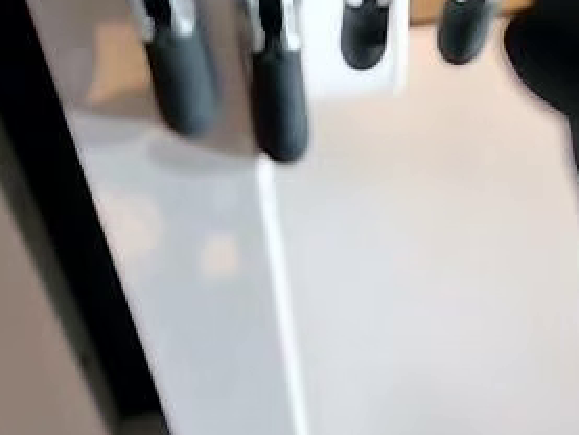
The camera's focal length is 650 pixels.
Which one is more in the foreground, point (243, 78) or point (527, 5)? Reply in plain English. Answer: Looks like point (527, 5).
How far is point (327, 136) beyond point (308, 132) as seen from the camera? Reply in plain English. Answer: It's 6.8 centimeters farther away.
What distance is point (168, 67) from the camera at? Reply in plain English. Answer: I'd estimate 12.9 centimeters.
please estimate depth for point (224, 84)
Reply in plain English. Answer: I'd estimate 14.6 centimeters.
